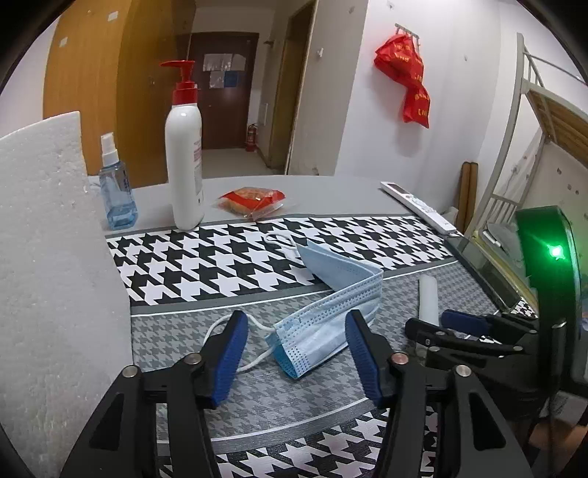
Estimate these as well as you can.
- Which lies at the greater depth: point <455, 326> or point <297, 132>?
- point <297, 132>
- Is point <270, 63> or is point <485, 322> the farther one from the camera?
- point <270, 63>
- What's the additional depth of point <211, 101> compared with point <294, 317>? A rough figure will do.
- 2.6 m
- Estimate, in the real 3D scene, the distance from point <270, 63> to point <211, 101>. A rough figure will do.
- 1.1 m
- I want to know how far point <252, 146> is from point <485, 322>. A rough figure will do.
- 3.6 m
